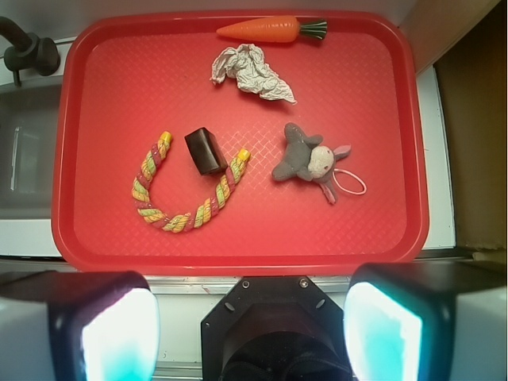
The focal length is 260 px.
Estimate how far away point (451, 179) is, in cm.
30.2
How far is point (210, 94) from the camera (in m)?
0.310
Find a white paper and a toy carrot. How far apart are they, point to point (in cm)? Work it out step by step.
White paper: at (251, 71), depth ≈ 29.4 cm
Toy carrot: at (271, 30), depth ≈ 30.1 cm
Difference in the image plane ≈ 5.9 cm
Depth difference = 30.1 - 29.4 = 0.7 cm
Total distance = sqrt(difference in the image plane^2 + depth difference^2) = sqrt(5.9^2 + 0.7^2) = 5.9 cm
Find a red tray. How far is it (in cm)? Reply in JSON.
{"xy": [119, 71], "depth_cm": 31.4}
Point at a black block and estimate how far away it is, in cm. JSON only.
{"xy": [205, 151], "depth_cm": 26.5}
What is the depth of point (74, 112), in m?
0.306
